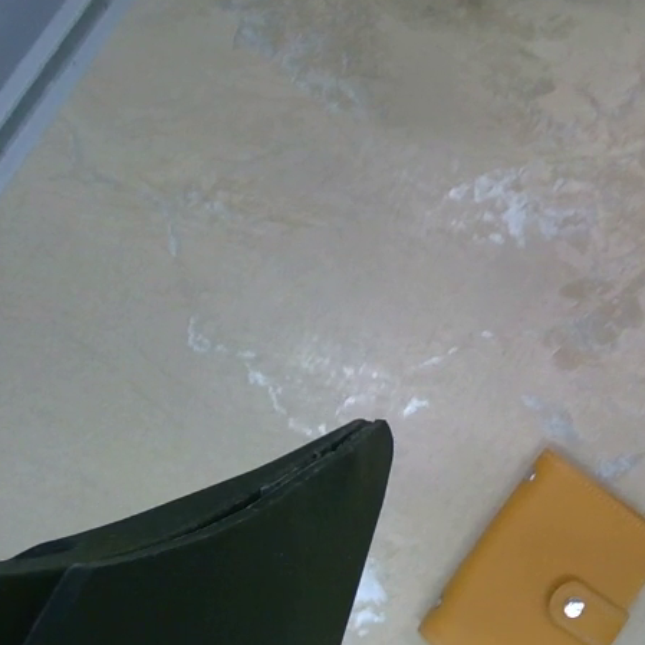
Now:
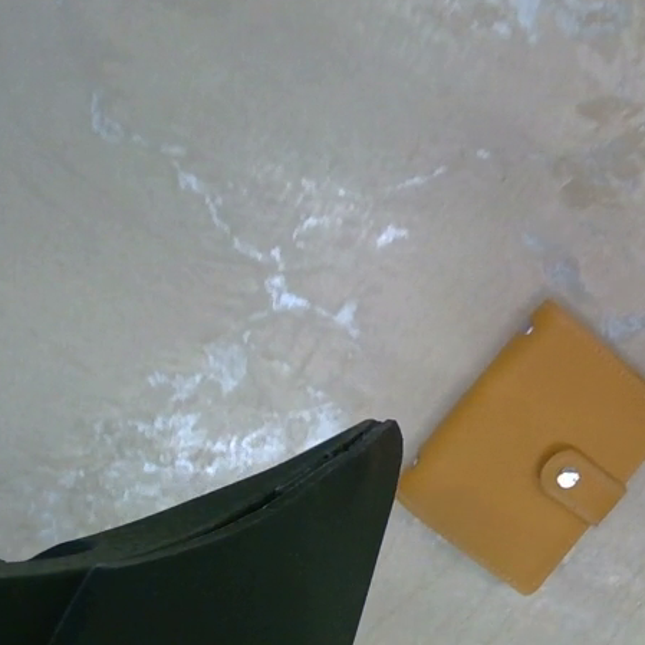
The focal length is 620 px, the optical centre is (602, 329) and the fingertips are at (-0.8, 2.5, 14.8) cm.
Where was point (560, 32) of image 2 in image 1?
[543, 235]
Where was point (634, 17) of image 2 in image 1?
[600, 218]
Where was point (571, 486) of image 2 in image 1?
[577, 615]
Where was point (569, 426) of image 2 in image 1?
[572, 559]
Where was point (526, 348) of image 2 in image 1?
[531, 492]
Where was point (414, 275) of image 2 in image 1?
[434, 437]
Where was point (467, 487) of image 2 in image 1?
[485, 623]
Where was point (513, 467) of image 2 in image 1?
[524, 601]
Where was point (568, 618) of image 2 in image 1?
out of view
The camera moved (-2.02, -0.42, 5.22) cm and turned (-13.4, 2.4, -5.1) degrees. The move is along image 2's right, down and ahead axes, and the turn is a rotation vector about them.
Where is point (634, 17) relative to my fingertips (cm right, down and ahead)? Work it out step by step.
In image 1: (600, 218)
Lens distortion: small
With the camera's turn undone = (600, 218) rotated by (13.4, -2.4, 5.1) degrees = (590, 58)
Parallax in x = 590 - 634 = -44 px
Pixels from centre = 590 - 602 = -12 px
Depth = (focal length * move right - pixels from centre * move ahead) / parallax = (620 * (-2.02) - (-12) * 5.22) / (-44) = (-1252.4 - (-62.64)) / (-44) = -1189.76 / (-44) = 27.0 cm
Right of the camera = (x - centre x) * depth / focal length = (634 - 602) * 27.0 / 620 = 1.4 cm
Down from the camera = (y - centre y) * depth / focal length = (17 - 329) * 27.0 / 620 = -13.6 cm
From the fingertips = (right, down, depth) - fingertips = (1.4, -13.6, 27.0) - (-0.8, 2.5, 14.8) = (2.2, -16.1, 12.2) cm
Is that point where the fingertips would close? no
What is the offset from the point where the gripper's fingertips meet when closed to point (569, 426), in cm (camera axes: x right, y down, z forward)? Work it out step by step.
In image 1: (572, 559)
Lens distortion: small
With the camera's turn undone = (572, 559) rotated by (13.4, -2.4, 5.1) degrees = (535, 401)
Parallax in x = 535 - 569 = -34 px
Pixels from centre = 535 - 602 = -67 px
Depth = (focal length * move right - pixels from centre * move ahead) / parallax = (620 * (-2.02) - (-67) * 5.22) / (-34) = (-1252.4 - (-349.74)) / (-34) = -902.66 / (-34) = 26.5 cm
Right of the camera = (x - centre x) * depth / focal length = (569 - 602) * 26.5 / 620 = -1.4 cm
Down from the camera = (y - centre y) * depth / focal length = (426 - 329) * 26.5 / 620 = 4.1 cm
From the fingertips = (right, down, depth) - fingertips = (-1.4, 4.1, 26.5) - (-0.8, 2.5, 14.8) = (-0.6, 1.6, 11.7) cm
Is that point where the fingertips would close? no
